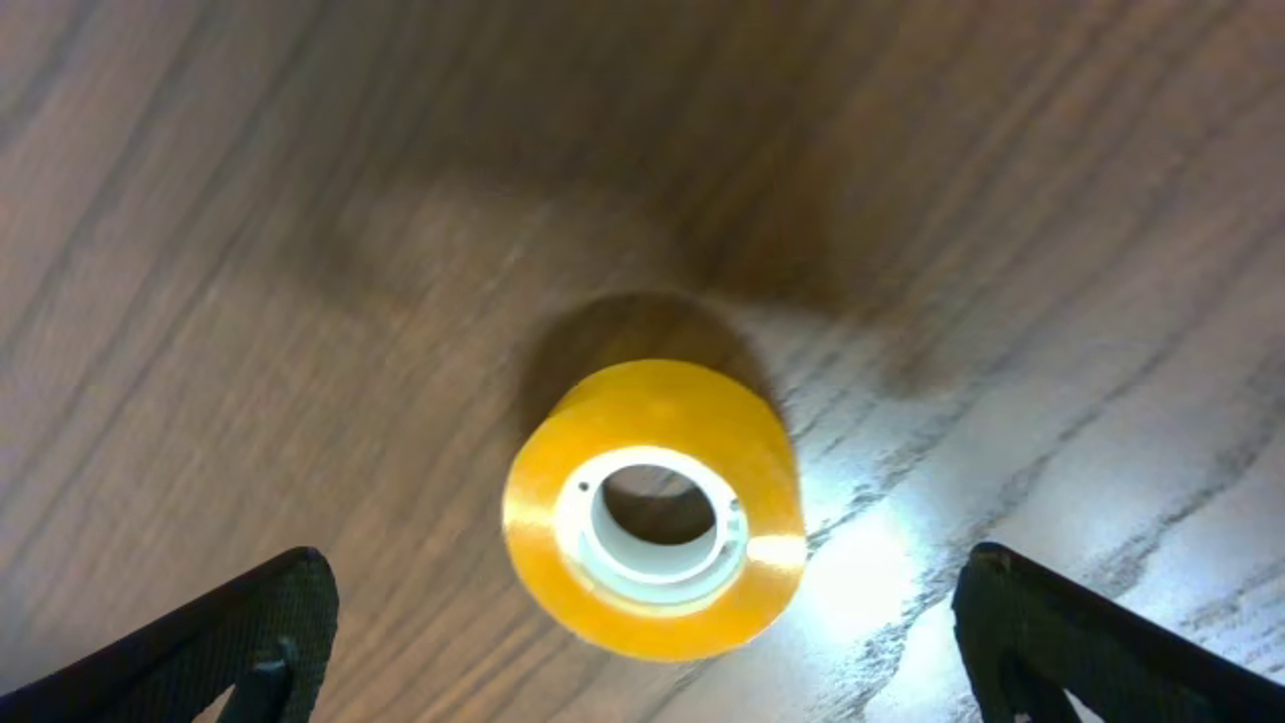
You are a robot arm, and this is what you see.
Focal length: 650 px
Q1. need width of the yellow tape roll at <663, 601>
No need to be exact.
A1. It measures about 0.06 m.

Q2. Depth of the yellow tape roll at <663, 601> from the viewer? No need to be exact.
A2. It's about 0.13 m away.

